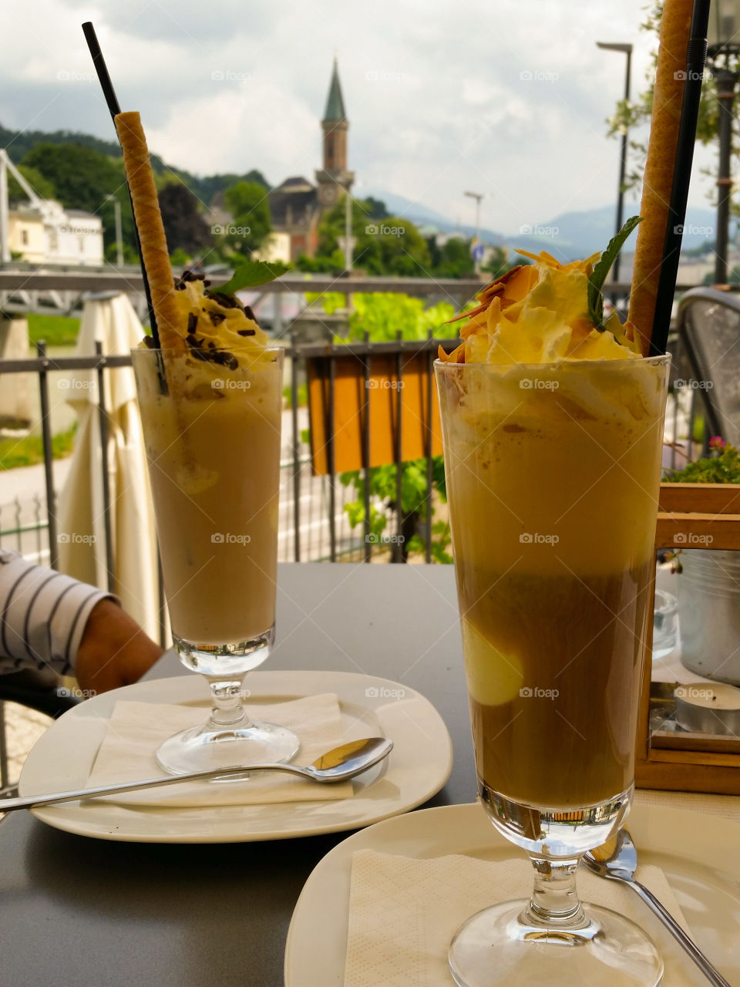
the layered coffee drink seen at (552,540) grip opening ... 7.1 centimeters.
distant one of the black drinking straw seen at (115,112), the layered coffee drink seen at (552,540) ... The black drinking straw.
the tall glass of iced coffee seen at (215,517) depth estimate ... 60.7 centimeters.
